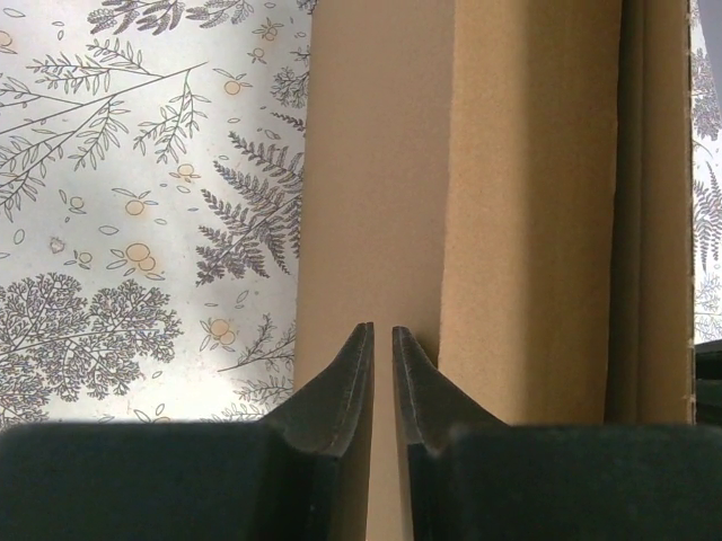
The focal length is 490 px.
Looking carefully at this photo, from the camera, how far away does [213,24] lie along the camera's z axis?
0.931ft

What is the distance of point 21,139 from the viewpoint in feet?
0.820

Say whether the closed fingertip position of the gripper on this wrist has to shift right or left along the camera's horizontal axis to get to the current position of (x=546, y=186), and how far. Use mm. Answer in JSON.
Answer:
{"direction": "right", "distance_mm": 50}

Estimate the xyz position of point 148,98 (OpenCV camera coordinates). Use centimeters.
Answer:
(-11.5, -9.4, 27.1)

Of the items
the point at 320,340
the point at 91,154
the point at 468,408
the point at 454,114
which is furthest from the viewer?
the point at 91,154

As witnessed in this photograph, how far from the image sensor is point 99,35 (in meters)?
0.262

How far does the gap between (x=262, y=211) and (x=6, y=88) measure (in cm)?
13.5

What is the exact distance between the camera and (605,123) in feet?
0.506

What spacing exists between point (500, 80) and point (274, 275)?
0.192m

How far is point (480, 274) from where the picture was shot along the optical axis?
0.137 meters

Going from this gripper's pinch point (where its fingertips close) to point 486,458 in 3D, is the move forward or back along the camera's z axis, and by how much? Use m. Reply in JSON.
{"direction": "back", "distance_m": 0.111}

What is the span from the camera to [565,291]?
0.496ft

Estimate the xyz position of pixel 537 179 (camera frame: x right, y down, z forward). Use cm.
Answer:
(5.4, -2.8, 14.6)

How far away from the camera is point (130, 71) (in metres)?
0.268

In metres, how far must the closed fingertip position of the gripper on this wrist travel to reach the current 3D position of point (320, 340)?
0.091

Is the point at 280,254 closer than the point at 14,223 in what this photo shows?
No

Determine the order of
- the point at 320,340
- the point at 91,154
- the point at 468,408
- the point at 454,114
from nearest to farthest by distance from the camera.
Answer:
the point at 468,408
the point at 454,114
the point at 320,340
the point at 91,154

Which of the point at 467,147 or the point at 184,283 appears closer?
the point at 467,147

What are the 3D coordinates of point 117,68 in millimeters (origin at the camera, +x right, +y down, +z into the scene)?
(-129, -108, 266)

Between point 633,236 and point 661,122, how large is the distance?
3.6 cm

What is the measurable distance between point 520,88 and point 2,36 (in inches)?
9.90

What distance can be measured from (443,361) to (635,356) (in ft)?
0.231

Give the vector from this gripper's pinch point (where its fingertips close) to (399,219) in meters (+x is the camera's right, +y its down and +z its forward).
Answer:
(0.005, -0.037, 0.009)

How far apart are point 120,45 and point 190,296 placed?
0.139m

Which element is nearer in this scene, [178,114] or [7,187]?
[7,187]

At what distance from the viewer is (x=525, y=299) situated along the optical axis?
0.144 meters

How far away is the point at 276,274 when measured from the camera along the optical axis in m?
0.298
